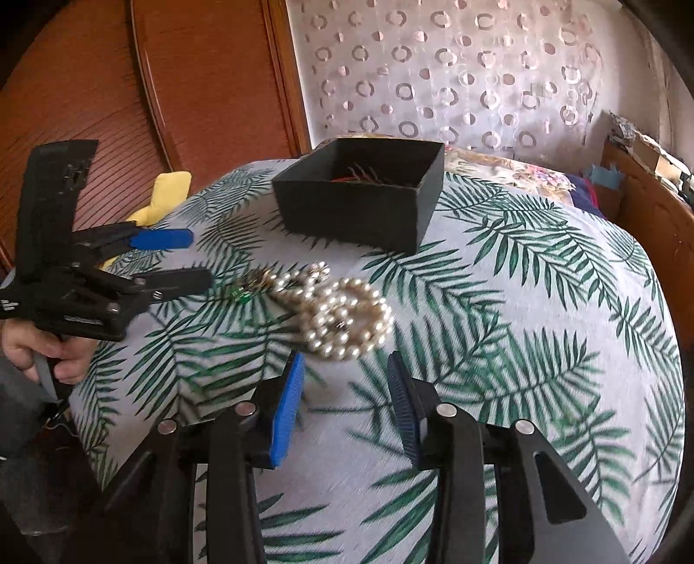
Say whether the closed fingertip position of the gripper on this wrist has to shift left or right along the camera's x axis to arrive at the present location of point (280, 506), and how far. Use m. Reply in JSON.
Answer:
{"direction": "left", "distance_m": 0.032}

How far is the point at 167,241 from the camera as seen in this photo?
0.640 feet

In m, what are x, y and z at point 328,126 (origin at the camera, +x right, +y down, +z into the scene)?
(-0.149, -1.450, 2.019)

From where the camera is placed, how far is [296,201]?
21.5 cm

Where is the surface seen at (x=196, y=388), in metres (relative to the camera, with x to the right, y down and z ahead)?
(-0.096, 0.061, 0.145)

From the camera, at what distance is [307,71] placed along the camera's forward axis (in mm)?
1669

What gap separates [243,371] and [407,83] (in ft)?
7.040

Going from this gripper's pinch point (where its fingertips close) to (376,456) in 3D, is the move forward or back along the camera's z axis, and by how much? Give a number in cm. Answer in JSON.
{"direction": "back", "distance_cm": 2.0}

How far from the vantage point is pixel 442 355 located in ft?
0.462

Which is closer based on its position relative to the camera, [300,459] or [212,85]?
[300,459]

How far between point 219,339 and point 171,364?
0.045 meters

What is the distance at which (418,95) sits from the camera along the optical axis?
153.3cm

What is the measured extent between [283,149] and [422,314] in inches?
54.30

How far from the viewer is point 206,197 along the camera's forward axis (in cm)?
37.6

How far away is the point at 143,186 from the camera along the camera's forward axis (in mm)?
675

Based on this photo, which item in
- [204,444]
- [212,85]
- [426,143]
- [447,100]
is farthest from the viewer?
[447,100]

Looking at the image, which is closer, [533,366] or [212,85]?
[533,366]

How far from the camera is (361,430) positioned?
119mm

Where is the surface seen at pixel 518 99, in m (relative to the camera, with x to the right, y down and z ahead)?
(1.196, -1.341, 1.193)

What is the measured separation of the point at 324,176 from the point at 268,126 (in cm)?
112.0

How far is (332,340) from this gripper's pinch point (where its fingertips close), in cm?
2.6

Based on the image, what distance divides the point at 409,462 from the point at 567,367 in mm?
111

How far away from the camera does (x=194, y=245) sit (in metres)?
0.269

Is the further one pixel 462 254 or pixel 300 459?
pixel 462 254

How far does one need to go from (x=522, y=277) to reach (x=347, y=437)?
0.165 meters

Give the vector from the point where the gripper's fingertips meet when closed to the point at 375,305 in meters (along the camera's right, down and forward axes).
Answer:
(0.017, -0.029, 0.031)

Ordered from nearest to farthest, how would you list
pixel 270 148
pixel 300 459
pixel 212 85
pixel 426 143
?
1. pixel 300 459
2. pixel 426 143
3. pixel 212 85
4. pixel 270 148
